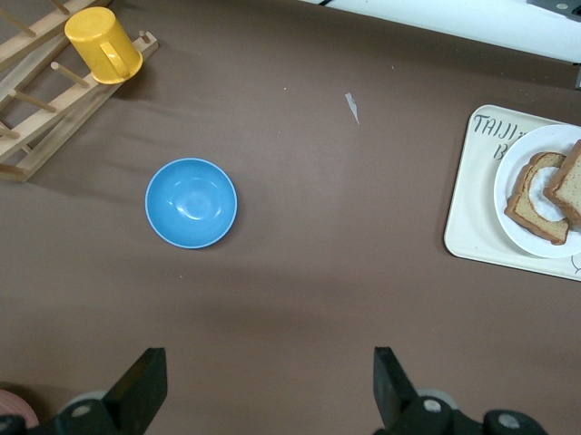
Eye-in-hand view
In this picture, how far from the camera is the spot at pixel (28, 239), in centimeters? 55.7
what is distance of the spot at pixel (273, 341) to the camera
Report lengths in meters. 0.595
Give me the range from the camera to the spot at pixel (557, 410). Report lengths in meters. 0.637
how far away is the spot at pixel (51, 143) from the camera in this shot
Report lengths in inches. 21.2
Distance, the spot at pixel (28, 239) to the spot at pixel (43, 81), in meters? 0.253
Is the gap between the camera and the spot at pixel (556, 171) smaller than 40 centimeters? Nope
